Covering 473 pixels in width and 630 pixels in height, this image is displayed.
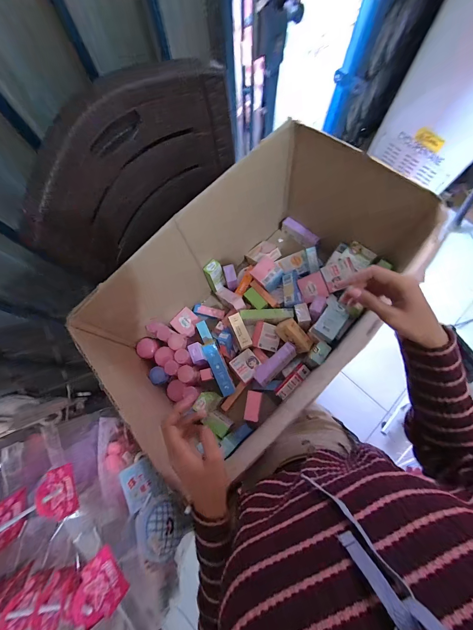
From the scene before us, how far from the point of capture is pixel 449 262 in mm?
1390

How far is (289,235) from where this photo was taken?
74.1 centimetres

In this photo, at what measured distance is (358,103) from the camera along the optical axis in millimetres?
1174

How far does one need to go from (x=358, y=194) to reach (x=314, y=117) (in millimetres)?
1636

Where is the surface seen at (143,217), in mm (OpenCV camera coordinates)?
(-178, -187, 504)

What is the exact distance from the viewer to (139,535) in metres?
0.309

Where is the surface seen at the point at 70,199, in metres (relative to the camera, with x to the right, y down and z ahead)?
(-0.237, -0.165, 0.375)

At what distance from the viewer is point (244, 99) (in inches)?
27.43

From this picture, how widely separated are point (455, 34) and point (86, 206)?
1.418 meters

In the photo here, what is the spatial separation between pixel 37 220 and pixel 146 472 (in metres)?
0.364

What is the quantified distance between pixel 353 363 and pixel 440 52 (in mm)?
1267

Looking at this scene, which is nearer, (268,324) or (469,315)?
(268,324)

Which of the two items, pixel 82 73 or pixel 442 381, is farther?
pixel 82 73

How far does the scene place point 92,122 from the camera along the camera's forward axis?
0.362 meters

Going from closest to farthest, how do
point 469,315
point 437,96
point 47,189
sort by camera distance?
point 47,189
point 437,96
point 469,315

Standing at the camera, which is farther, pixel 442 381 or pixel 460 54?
pixel 460 54

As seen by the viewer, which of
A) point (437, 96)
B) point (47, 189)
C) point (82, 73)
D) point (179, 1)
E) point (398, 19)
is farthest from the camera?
point (437, 96)

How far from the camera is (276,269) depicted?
0.640 meters

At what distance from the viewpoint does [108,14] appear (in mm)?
427

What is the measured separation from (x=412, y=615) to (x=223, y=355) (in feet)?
1.672

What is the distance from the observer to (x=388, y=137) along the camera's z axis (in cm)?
131.3

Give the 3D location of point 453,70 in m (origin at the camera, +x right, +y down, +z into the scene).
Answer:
(0.826, -0.932, 1.002)

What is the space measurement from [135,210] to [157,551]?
1.661ft
